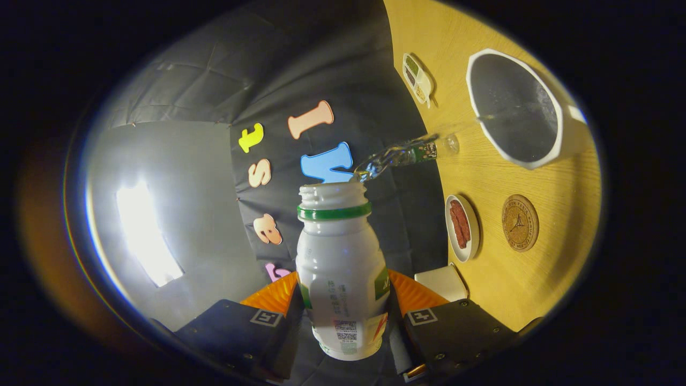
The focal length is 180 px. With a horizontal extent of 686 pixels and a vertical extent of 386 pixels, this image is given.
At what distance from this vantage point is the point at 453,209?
36.4cm

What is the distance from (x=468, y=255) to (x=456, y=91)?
0.353 metres

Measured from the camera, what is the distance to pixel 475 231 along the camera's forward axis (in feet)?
0.866

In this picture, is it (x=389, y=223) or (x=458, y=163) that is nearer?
(x=458, y=163)

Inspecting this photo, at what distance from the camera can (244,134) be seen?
1026 mm

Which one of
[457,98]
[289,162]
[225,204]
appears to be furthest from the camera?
[225,204]

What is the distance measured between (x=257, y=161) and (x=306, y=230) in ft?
3.763

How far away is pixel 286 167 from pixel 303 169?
11.6cm

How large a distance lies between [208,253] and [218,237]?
7.73 inches

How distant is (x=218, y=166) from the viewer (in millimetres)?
1164

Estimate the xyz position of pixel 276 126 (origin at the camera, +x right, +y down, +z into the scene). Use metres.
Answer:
(-0.443, -0.518, 0.929)

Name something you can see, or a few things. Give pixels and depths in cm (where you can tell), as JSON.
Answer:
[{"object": "cup", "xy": [558, 145]}, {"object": "bottle", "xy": [340, 268], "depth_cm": 8.2}]

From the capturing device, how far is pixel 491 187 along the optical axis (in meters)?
0.207

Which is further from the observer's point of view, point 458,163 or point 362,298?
point 458,163

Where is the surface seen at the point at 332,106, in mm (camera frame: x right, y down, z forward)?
(-87, -560, 803)

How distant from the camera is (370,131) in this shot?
0.766 meters

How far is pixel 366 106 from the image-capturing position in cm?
74.8

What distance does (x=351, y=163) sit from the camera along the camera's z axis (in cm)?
82.3
